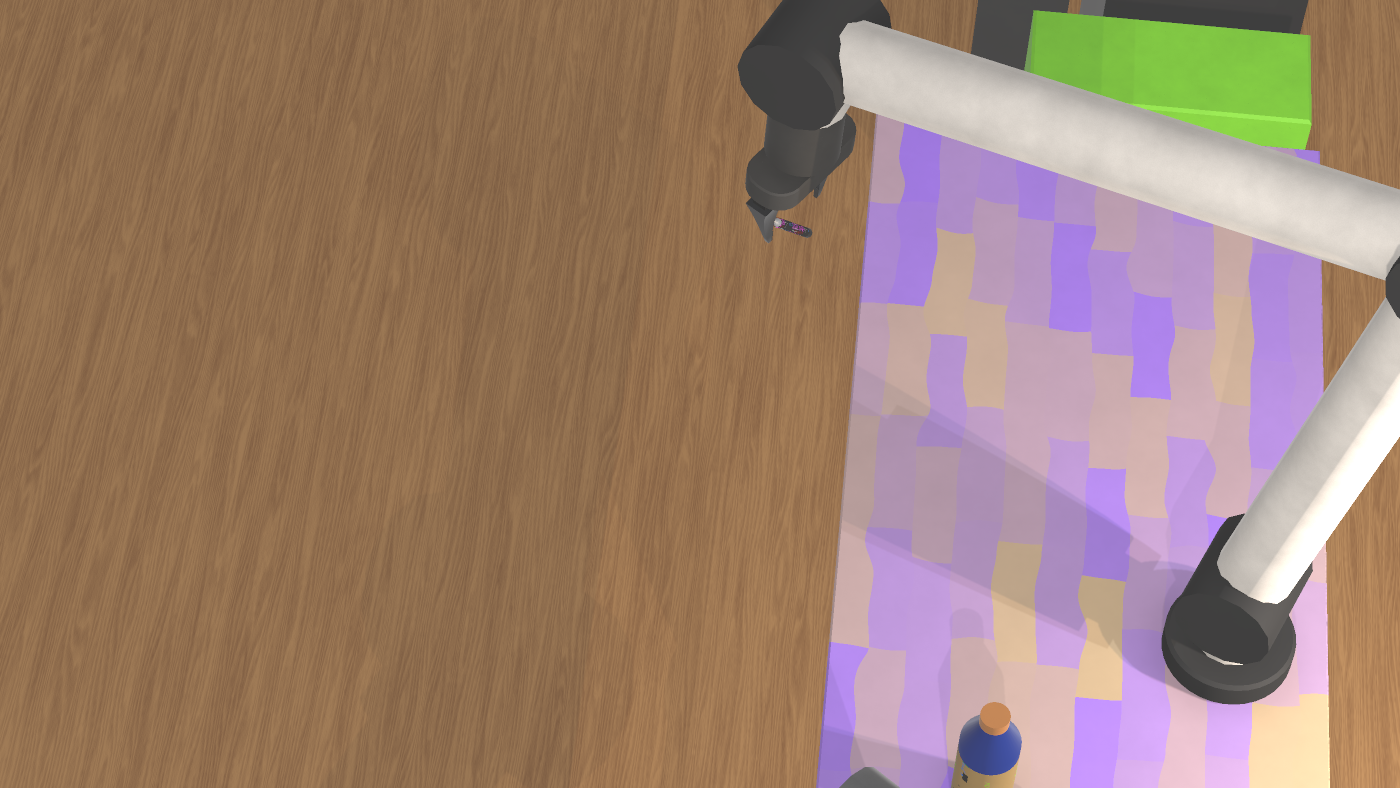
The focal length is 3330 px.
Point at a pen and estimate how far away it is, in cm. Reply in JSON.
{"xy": [792, 227], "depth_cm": 333.4}
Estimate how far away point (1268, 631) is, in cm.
333.6
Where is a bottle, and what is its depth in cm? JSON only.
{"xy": [988, 750], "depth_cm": 326.6}
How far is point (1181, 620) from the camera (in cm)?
339.0
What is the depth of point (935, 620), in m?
3.50
